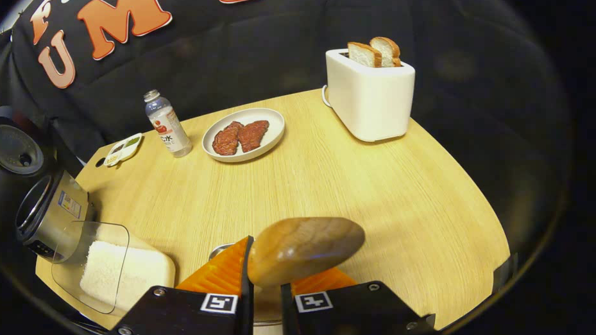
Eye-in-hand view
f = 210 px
Quick one: depth of the point at x=370, y=168? Answer in a sentence.
Answer: The picture puts the point at x=370, y=168 at a depth of 33.6 cm.
Quick one: depth of the point at x=102, y=93? Answer in a sentence.
Answer: The distance from the camera to the point at x=102, y=93 is 48.0 cm.
What depth would a depth sensor at the camera report for the point at x=249, y=231? Answer in a sentence.
Answer: From the viewpoint of this photo, the point at x=249, y=231 is 28.0 cm away.
Estimate the camera's range to the point at x=344, y=295. Tell me briefly.
Answer: The scene depth at the point at x=344, y=295 is 7.4 cm.
Please verify whether the lens is less than 30 cm from the point at x=291, y=107.
Answer: No
